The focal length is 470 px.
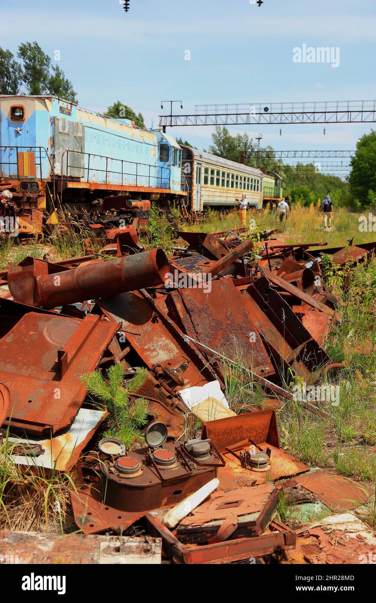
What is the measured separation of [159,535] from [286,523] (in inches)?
33.5

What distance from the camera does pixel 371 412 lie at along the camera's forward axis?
431 cm

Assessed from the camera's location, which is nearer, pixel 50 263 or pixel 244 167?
pixel 50 263

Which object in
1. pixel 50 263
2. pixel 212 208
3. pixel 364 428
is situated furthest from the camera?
pixel 212 208

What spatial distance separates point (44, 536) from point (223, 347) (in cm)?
267

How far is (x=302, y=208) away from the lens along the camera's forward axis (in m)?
29.6

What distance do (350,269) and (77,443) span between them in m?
5.66

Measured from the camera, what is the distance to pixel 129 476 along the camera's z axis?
2.64 metres

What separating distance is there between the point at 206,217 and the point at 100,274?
17.8 meters

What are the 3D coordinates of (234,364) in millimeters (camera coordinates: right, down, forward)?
(446, 603, 4500)

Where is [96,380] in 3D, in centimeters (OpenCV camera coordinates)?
(-63, 54, 323)

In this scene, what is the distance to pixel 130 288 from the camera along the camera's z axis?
4.31 meters

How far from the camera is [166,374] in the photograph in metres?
4.06

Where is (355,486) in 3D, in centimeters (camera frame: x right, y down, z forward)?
(115, 127, 325)

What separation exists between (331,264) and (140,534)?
6.50 m

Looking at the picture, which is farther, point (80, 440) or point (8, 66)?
point (8, 66)

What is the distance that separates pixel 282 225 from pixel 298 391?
16.2m

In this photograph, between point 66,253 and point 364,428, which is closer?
point 364,428

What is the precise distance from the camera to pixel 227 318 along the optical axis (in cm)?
490

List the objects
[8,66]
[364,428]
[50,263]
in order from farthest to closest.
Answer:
[8,66] → [50,263] → [364,428]

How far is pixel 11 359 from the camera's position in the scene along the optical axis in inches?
142

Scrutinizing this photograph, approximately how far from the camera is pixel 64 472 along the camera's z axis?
108 inches

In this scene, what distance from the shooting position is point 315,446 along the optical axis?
3.69m
